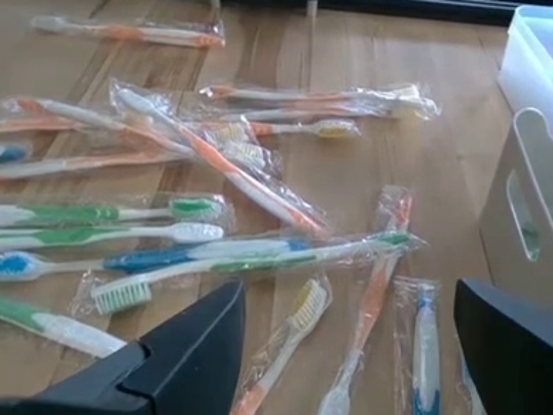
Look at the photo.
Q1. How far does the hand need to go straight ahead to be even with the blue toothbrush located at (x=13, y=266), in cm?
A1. 12.9 cm

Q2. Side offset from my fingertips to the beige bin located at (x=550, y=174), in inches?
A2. right 5.8 in

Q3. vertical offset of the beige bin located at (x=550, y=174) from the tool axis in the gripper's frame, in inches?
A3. down 1.0 in

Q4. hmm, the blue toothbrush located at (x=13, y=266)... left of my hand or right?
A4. left

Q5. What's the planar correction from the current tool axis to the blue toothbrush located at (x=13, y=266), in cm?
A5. left 17.6 cm / down 5.7 cm

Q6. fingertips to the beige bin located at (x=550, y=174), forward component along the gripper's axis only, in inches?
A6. 8.0 in

